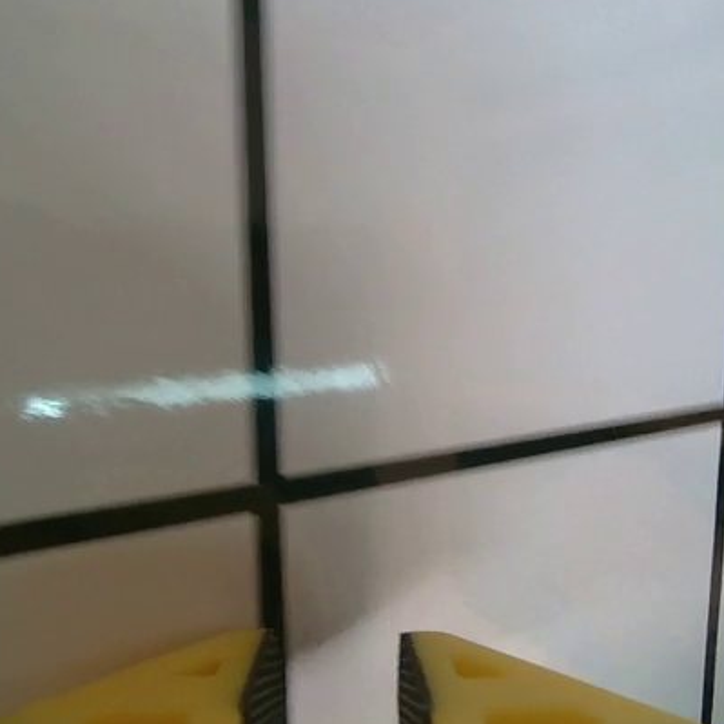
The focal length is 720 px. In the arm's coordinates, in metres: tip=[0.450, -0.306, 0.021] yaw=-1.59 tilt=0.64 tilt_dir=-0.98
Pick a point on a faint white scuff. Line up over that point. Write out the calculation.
Faint white scuff: pixel (229, 387)
Spot straight below the gripper: (312, 642)
Offset right in the image ≈ -0.013 m
Offset up in the image ≈ 0.037 m
Image right, in the arm's axes = (cos(yaw), sin(yaw)) = (cos(-1.59), sin(-1.59)) = (-0.019, -1.000)
Image up, in the arm's axes = (-sin(yaw), cos(yaw)) = (1.000, -0.019)
Move = offset right · image right + offset up · image up = -0.013 · (-0.019, -1.000) + 0.037 · (1.000, -0.019) = (0.037, 0.012) m
Goal = tip + move = (0.450, -0.306) + (0.037, 0.012) = (0.487, -0.294) m
Distance to move = √(0.037² + 0.012²) = 0.039 m
Lined up already (within 0.02 m)? 0.039 ≥ 0.02, so no
